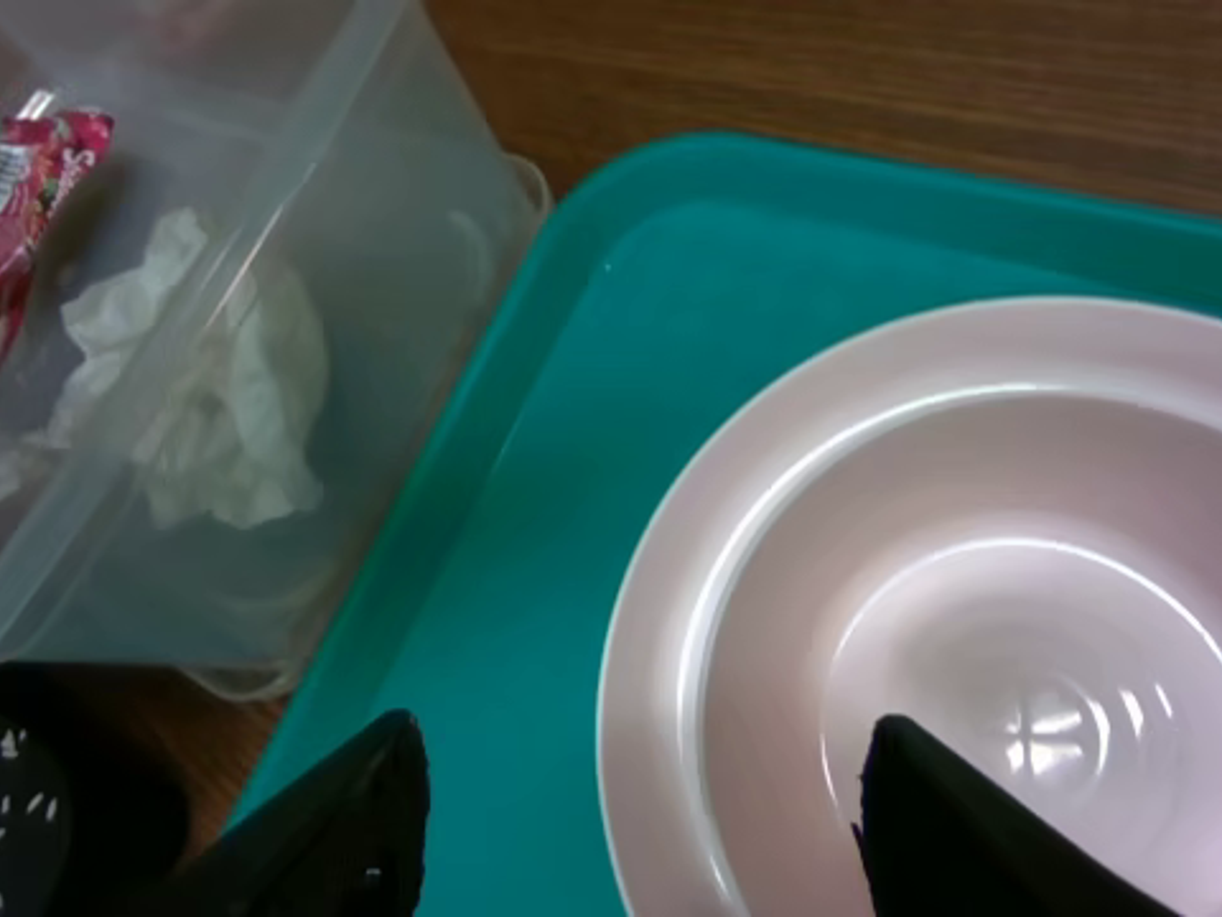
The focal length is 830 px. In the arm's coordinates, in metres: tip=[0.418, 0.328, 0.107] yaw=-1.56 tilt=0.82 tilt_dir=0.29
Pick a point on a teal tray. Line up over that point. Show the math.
Teal tray: pixel (737, 250)
Where the gripper would land: (773, 760)
Offset right in the picture ≈ -0.005 m
Offset up in the picture ≈ 0.143 m
Picture right, in the arm's axes = (cos(yaw), sin(yaw)) = (cos(-1.56), sin(-1.56)) = (0.011, -1.000)
Picture up, in the arm's axes = (-sin(yaw), cos(yaw)) = (1.000, 0.011)
Move = offset right × picture right + offset up × picture up = -0.005 × (0.011, -1.000) + 0.143 × (1.000, 0.011) = (0.143, 0.007) m
New position = tip + move = (0.418, 0.328) + (0.143, 0.007) = (0.561, 0.335) m
Distance to move = √(0.143² + 0.007²) = 0.143 m
Lined up before moving (within 0.02 m)? 0.143 ≥ 0.02, so no
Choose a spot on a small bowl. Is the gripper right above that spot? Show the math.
Small bowl: pixel (1065, 531)
Where the gripper would land: (773, 760)
Offset right in the picture ≈ 0.069 m
Offset up in the picture ≈ 0.049 m
Picture right, in the arm's axes = (cos(yaw), sin(yaw)) = (cos(-1.56), sin(-1.56)) = (0.011, -1.000)
Picture up, in the arm's axes = (-sin(yaw), cos(yaw)) = (1.000, 0.011)
Move = offset right × picture right + offset up × picture up = 0.069 × (0.011, -1.000) + 0.049 × (1.000, 0.011) = (0.050, -0.068) m
New position = tip + move = (0.418, 0.328) + (0.050, -0.068) = (0.468, 0.260) m
Distance to move = √(0.050² + (-0.068)²) = 0.084 m
Lined up (within 0.02 m)? 0.084 ≥ 0.02, so no
